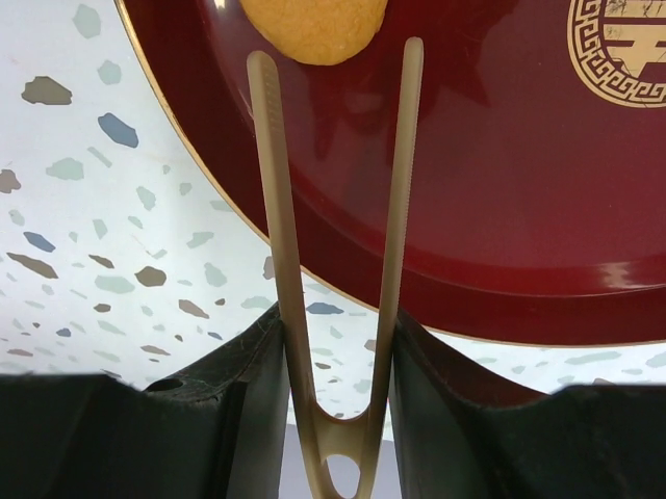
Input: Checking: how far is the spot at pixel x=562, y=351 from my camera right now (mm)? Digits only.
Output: 257
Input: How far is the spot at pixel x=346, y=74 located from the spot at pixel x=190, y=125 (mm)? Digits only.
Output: 52
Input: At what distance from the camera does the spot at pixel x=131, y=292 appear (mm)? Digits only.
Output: 243
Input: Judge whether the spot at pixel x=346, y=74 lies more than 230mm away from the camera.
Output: No
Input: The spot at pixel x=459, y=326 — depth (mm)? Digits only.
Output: 199
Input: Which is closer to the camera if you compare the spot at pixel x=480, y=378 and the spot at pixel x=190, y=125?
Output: spot at pixel x=480, y=378
